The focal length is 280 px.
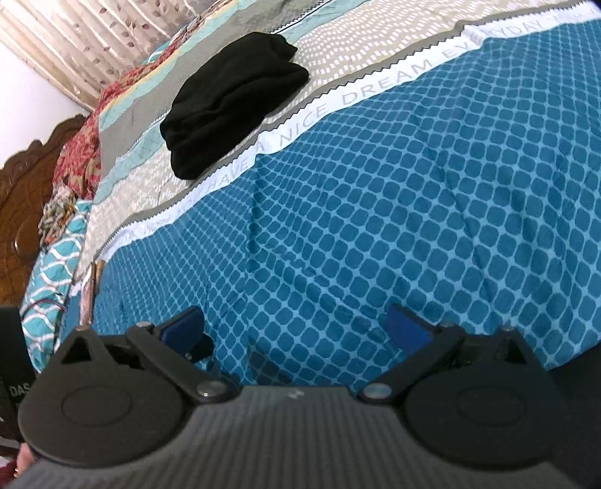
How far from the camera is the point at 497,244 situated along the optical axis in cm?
10.8

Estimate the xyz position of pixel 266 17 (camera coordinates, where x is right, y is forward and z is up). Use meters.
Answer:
(-0.059, 0.475, 0.498)

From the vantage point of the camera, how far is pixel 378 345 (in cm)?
13.1

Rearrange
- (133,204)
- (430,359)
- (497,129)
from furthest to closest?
1. (133,204)
2. (497,129)
3. (430,359)

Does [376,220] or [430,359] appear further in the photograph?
[376,220]

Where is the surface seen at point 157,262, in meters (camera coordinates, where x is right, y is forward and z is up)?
(-0.165, 0.314, -0.024)

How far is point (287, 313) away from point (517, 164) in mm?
157

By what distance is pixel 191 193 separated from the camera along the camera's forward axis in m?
0.353

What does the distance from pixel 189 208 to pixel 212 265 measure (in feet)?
0.412

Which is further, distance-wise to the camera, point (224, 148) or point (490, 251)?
point (224, 148)

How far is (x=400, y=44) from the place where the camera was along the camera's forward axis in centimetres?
22.4

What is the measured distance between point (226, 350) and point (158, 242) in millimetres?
215

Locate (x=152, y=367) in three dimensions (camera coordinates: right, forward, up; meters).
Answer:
(-0.039, 0.065, -0.035)

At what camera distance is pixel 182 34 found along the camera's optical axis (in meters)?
0.881

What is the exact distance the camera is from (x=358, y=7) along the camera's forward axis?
0.353 meters

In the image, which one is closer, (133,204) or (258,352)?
(258,352)

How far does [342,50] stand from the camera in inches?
11.25

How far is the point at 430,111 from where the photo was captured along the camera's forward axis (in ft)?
0.533

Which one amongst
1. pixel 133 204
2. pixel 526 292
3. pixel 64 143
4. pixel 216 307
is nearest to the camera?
pixel 526 292

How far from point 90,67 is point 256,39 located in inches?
59.15

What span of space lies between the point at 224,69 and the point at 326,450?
386mm

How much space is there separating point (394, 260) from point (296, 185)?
0.104 metres

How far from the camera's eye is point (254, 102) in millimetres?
296
